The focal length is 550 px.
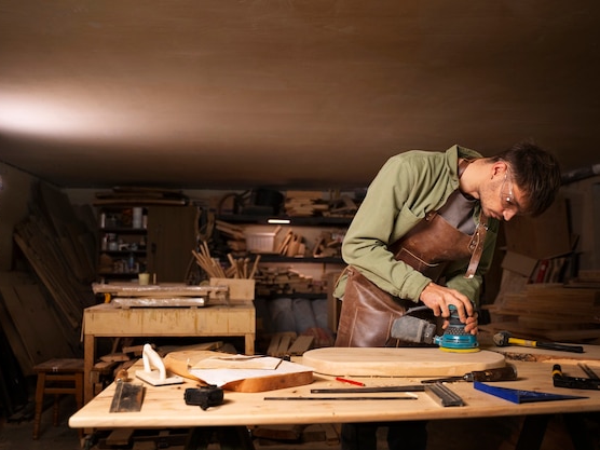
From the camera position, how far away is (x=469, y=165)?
240cm

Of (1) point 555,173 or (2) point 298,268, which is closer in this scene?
(1) point 555,173

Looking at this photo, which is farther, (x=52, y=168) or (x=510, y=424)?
(x=52, y=168)

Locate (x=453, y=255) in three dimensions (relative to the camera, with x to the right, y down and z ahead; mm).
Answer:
(713, 140, 2538)

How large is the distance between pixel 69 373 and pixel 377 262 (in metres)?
3.88

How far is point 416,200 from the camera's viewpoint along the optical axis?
2.41m

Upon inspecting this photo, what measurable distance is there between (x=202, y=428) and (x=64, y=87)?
3.43m

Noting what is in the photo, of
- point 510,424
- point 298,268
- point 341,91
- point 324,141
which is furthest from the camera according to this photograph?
point 298,268

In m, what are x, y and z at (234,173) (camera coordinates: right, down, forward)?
(-0.99, -0.78, 8.31)

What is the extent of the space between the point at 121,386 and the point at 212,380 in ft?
0.87

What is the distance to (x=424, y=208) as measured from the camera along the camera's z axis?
2.41 meters

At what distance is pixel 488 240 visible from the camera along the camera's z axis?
2.64 metres

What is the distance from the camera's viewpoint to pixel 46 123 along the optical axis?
5306mm

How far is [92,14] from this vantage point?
2.93 metres

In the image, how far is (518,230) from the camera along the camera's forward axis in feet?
27.1

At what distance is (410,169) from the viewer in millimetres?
2306

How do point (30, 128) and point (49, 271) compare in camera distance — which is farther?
point (49, 271)

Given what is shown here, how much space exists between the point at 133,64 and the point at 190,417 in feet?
9.56

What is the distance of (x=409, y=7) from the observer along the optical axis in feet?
9.27

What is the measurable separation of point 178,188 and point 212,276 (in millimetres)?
3684

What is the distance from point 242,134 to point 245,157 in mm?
1280

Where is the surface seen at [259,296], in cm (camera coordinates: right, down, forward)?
(-68, 120, 930)

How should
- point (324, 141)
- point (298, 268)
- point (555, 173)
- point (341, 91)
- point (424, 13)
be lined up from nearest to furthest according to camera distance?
point (555, 173), point (424, 13), point (341, 91), point (324, 141), point (298, 268)
